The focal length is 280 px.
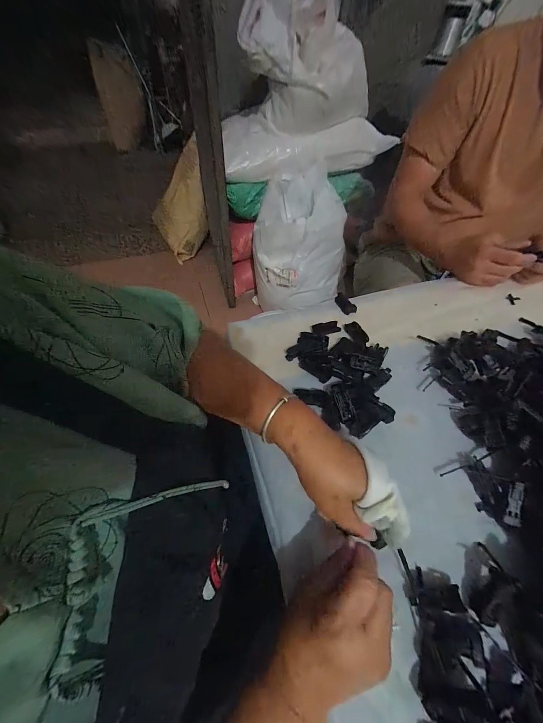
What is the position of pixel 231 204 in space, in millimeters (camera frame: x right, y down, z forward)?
(-153, -601, 1082)

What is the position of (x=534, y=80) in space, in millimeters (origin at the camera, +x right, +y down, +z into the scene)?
(487, -522, 524)

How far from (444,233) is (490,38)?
34.7 cm

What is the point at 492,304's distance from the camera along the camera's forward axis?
0.529m

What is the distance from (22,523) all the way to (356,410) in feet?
1.078

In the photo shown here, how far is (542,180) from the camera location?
0.624 meters

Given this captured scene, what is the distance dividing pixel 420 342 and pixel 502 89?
1.722ft

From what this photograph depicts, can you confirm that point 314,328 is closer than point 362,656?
No

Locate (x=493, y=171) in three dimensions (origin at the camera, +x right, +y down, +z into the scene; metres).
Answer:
(0.500, -0.429, 0.637)

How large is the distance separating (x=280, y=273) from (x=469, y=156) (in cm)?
58.6

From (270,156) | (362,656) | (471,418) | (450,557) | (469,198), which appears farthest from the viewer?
(270,156)

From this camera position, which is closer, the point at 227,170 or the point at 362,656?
the point at 362,656

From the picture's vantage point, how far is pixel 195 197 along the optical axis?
1.364m

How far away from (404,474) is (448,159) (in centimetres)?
70.3

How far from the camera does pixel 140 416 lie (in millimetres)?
211

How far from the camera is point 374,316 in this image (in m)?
0.497

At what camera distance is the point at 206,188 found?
1.326 m

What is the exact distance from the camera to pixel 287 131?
978 mm

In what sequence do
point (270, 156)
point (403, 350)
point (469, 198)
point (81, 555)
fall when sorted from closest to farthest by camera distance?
point (81, 555) < point (403, 350) < point (469, 198) < point (270, 156)

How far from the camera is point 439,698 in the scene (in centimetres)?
22.2

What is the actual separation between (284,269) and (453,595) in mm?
936

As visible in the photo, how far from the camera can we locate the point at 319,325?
1.545ft

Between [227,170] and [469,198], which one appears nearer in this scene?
[469,198]
